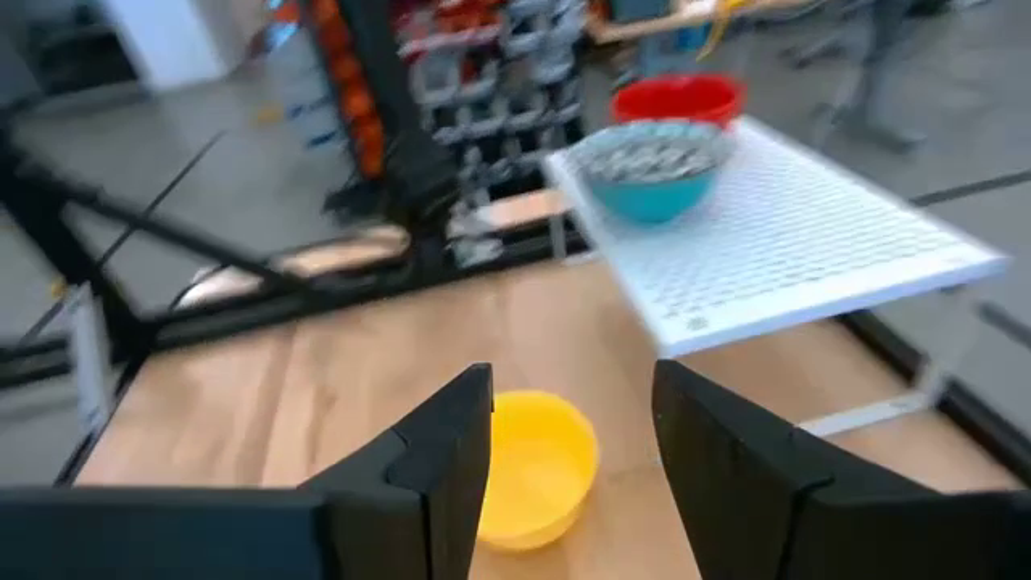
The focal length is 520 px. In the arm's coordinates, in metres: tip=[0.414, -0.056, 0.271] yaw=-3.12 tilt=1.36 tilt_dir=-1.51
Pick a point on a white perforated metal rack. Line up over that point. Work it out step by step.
White perforated metal rack: at (799, 248)
Going straight down, the gripper lands: below the picture
Gap right in the picture ~ 0.163 m
Gap up in the picture ~ 0.237 m
Picture right, in the arm's axes = (cos(yaw), sin(yaw)) = (cos(-3.12), sin(-3.12)) = (-1.000, -0.022)
Picture up, in the arm's axes = (-sin(yaw), cos(yaw)) = (0.022, -1.000)
Move = gap right * picture right + gap up * picture up = 0.163 * (-1.000, -0.022) + 0.237 * (0.022, -1.000) = (-0.158, -0.241) m
New position = tip + move = (0.414, -0.056) + (-0.158, -0.241) = (0.256, -0.297) m
Distance to move = sqrt((-0.158)**2 + (-0.241)**2) = 0.288 m
Lined up before the move (within 0.02 m)? 0.288 >= 0.02, so no
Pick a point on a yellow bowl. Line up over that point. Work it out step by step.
Yellow bowl: at (542, 432)
Going straight down, the gripper lands: below the picture
Gap right in the picture ~ -0.036 m
Gap up in the picture ~ 0.206 m
Picture right, in the arm's axes = (cos(yaw), sin(yaw)) = (cos(-3.12), sin(-3.12)) = (-1.000, -0.022)
Picture up, in the arm's axes = (-sin(yaw), cos(yaw)) = (0.022, -1.000)
Move = gap right * picture right + gap up * picture up = -0.036 * (-1.000, -0.022) + 0.206 * (0.022, -1.000) = (0.041, -0.205) m
New position = tip + move = (0.414, -0.056) + (0.041, -0.205) = (0.455, -0.261) m
Distance to move = sqrt(0.041**2 + (-0.205)**2) = 0.209 m
Lined up before the move (within 0.02 m)? 0.209 >= 0.02, so no
